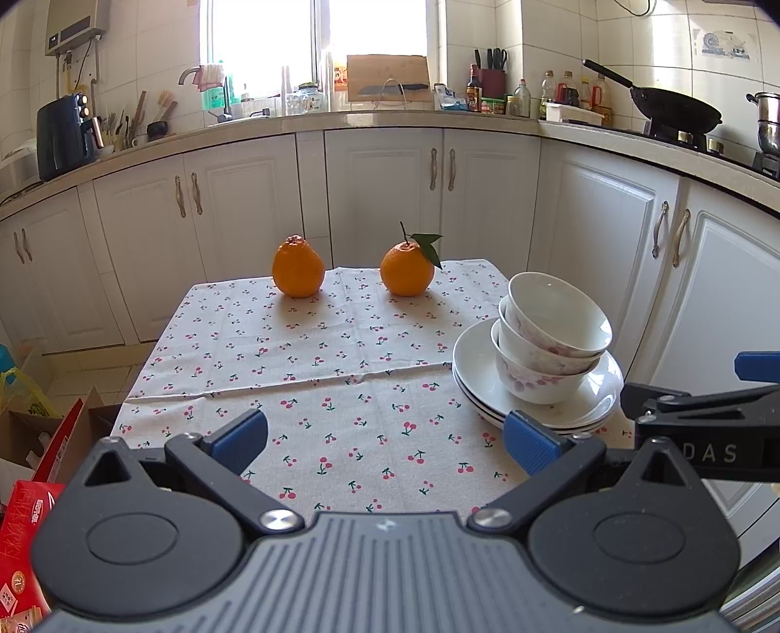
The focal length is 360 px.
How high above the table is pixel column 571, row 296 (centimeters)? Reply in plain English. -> It's 11.0 cm up.
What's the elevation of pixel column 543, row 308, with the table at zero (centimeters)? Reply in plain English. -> It's 9.8 cm up.
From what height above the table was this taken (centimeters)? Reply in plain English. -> The camera is at 26.1 cm.
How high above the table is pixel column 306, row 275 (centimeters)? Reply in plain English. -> Its height is 4.2 cm.
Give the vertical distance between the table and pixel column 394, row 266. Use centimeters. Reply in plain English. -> Its height is 5.2 cm.
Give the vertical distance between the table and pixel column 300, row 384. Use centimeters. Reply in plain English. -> It's 0.0 cm up.
